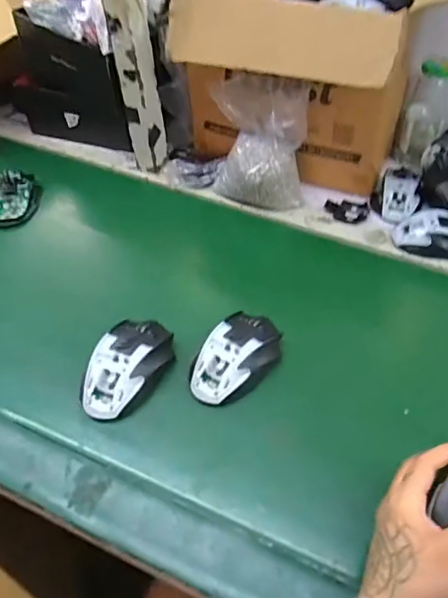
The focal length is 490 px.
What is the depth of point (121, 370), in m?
0.49
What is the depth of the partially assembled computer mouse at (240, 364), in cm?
52.4
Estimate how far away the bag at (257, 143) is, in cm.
68.8
